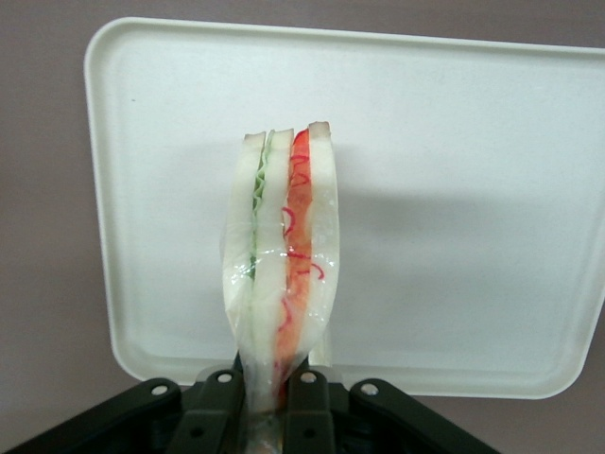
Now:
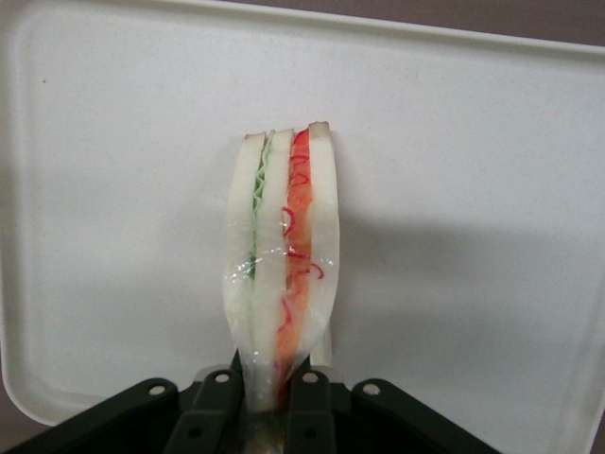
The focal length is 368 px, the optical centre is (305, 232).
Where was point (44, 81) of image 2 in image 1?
[133, 100]
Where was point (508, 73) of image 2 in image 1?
[514, 71]
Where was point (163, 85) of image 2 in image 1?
[234, 97]
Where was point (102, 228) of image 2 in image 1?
[186, 219]
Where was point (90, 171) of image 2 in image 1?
[174, 172]
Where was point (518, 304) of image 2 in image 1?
[526, 255]
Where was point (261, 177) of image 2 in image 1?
moved
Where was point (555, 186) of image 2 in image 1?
[553, 159]
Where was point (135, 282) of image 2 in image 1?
[216, 261]
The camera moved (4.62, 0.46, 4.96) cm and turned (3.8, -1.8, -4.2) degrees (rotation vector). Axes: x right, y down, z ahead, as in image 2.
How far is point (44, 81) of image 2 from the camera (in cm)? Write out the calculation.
Match in image 1: (133, 100)
Lens distortion: small
Without the rotation = (133, 100) rotated by (-3.8, 1.8, 4.2) degrees = (159, 117)
Shift in x = 159 - 44 = 115 px
Pixels from centre = 159 - 305 = -146 px
Depth = (focal length × move right - pixels from centre × move ahead) / shift = (368 × 4.62 - (-146) × 4.96) / 115 = (1700.16 - (-724.16)) / 115 = 2424.32 / 115 = 21.1 cm
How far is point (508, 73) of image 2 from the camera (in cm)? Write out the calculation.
Match in image 1: (514, 71)
Lens distortion: small
Without the rotation = (514, 71) rotated by (-3.8, 1.8, 4.2) degrees = (534, 112)
Shift in y = 112 - 73 = 39 px
Pixels from centre = 112 - 232 = -120 px
Depth = (focal length × move down - pixels from centre × move ahead) / shift = (368 × 0.46 - (-120) × 4.96) / 39 = (169.28 - (-595.2)) / 39 = 764.48 / 39 = 19.6 cm
